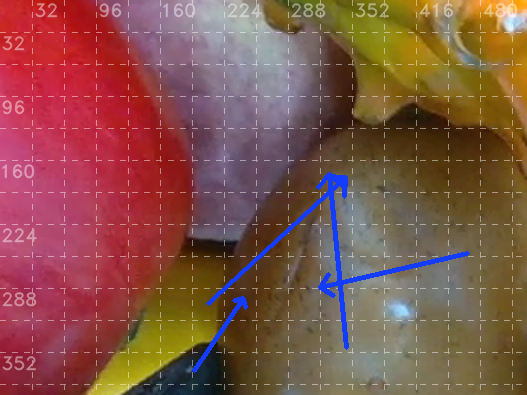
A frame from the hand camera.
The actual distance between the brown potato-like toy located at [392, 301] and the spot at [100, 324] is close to 41 mm.
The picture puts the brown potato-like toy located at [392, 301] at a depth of 117 mm.
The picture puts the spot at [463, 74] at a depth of 90 mm.
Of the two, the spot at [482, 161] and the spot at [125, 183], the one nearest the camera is the spot at [125, 183].
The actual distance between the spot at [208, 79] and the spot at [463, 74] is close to 59 mm.
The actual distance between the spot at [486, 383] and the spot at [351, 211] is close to 34 mm.
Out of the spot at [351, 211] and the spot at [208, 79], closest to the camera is the spot at [351, 211].
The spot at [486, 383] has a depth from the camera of 122 mm.
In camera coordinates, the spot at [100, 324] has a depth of 102 mm.
